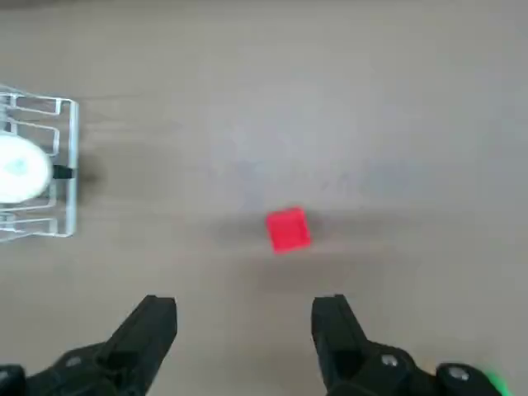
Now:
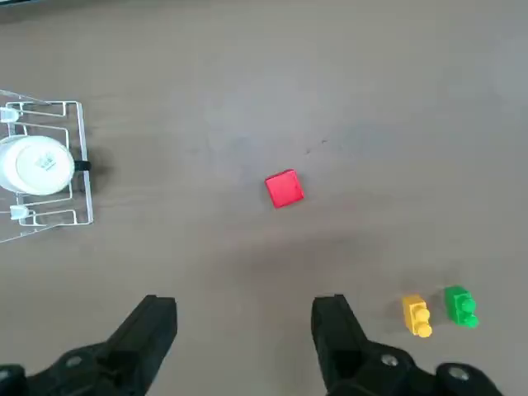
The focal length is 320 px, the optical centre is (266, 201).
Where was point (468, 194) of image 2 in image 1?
[513, 258]
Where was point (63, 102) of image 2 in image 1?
[57, 99]
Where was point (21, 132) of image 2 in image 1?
[7, 128]
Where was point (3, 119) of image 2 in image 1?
out of view
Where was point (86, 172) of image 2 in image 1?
[72, 180]
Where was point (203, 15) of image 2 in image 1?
[221, 18]
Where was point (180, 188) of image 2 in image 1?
[172, 209]
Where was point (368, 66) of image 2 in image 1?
[406, 94]
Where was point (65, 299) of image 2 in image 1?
[32, 317]
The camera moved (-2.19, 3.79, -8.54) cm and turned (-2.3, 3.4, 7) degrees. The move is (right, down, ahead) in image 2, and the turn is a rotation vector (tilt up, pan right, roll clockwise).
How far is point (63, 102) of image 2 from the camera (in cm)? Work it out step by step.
Match in image 1: (57, 99)
Lens distortion: small
Corrected for the turn = (57, 99) rotated by (2.3, -3.4, -7) degrees = (13, 109)
Disparity in x = 13 - 63 = -50 px
Pixels from centre = 13 - 266 = -253 px
Depth = (focal length * move right - pixels from centre * move ahead) / disparity = (320 * (-2.19) - (-253) * (-8.54)) / (-50) = (-700.8 - 2160.62) / (-50) = -2861.42 / (-50) = 57.2 cm
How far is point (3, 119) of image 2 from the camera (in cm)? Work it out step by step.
Match in image 1: out of view, so can't triangulate
Estimated depth ~ 44.6 cm
